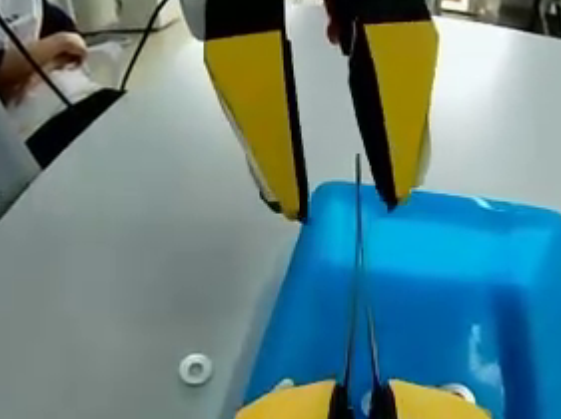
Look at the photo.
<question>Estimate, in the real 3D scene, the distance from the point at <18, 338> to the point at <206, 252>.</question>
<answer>roughly 0.123 m</answer>
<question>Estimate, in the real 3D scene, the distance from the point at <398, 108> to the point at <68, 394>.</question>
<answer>roughly 0.188 m</answer>
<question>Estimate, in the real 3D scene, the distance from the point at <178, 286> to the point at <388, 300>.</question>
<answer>roughly 0.110 m</answer>
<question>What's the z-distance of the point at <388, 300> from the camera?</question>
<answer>Around 0.200 m.</answer>
